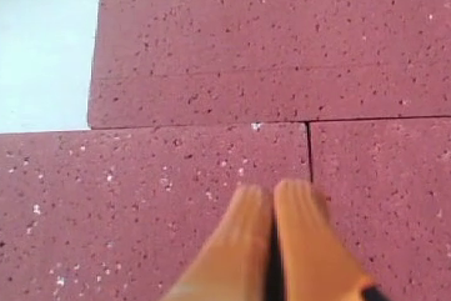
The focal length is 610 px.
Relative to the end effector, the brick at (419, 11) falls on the right.
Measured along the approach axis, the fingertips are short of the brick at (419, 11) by 19.9 centimeters.
